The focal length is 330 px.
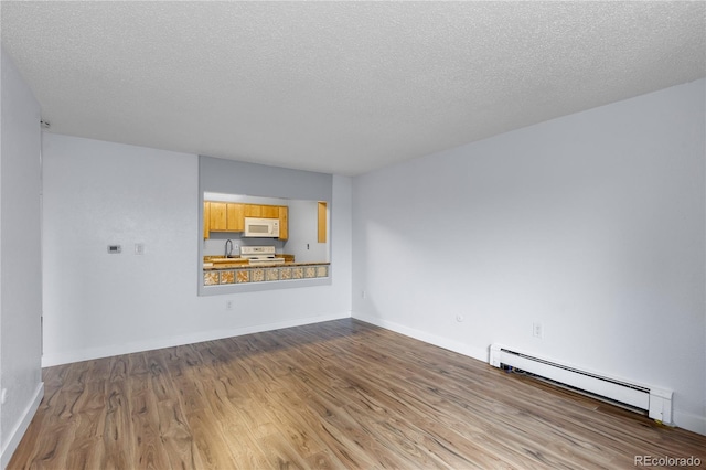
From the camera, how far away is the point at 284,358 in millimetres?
3684

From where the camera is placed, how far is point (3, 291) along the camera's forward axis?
1.93 metres

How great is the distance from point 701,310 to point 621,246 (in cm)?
61

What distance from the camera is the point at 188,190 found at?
4.21 metres

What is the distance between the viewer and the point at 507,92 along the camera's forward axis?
246 cm

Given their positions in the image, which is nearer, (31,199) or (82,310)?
(31,199)

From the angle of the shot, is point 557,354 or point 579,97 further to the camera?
point 557,354

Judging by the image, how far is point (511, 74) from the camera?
86.4 inches

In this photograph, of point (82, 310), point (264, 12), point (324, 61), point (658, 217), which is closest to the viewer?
point (264, 12)

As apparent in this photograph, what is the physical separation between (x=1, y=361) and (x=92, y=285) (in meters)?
1.98

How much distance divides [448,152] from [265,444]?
11.3 feet

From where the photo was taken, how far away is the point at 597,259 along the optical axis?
2766 mm

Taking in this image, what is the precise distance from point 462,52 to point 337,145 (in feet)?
6.61

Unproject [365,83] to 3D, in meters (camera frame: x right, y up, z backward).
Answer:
(0.09, 1.04, -2.29)

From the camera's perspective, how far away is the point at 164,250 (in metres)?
4.07

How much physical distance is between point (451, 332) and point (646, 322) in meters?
1.85

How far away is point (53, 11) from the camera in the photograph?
5.19 ft

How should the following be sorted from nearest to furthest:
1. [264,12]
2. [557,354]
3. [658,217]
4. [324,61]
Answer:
1. [264,12]
2. [324,61]
3. [658,217]
4. [557,354]

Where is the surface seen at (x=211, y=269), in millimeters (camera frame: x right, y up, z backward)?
(-1864, -457, -4402)

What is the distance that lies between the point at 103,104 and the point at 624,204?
4.21m

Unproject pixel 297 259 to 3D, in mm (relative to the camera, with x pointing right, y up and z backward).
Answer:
(-1310, -584, -7875)

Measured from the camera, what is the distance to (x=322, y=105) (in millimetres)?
2676

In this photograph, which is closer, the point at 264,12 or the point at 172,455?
the point at 264,12
